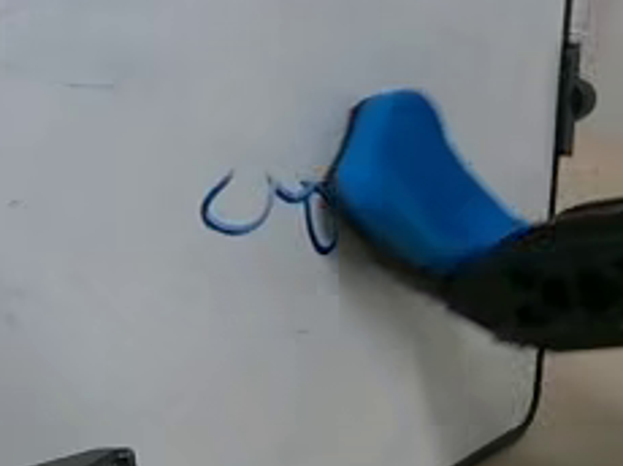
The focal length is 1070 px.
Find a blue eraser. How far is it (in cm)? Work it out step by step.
Position in the image: (402, 191)
Opposite edges: (352, 115), (465, 261)
Size in the image = √((465 - 352)² + (261 - 115)²) = 185 px
Real size ≈ 4.0 cm
Distance from the camera = focal length × real size / size in the image = 1070 × 4.0 / 185 = 23.1 cm
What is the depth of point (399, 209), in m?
0.22
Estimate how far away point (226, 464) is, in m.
0.21
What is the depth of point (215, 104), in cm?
18.3
